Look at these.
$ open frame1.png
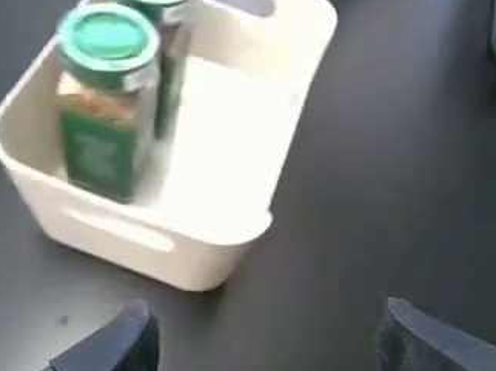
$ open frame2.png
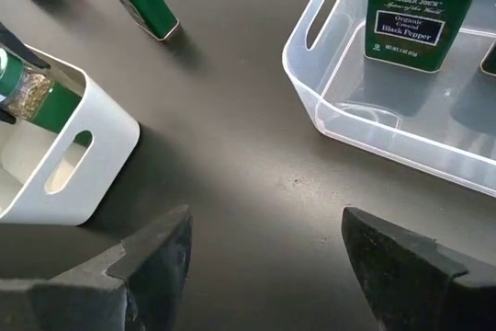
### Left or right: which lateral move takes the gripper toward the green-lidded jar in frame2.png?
Left

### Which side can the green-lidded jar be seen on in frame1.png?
Left

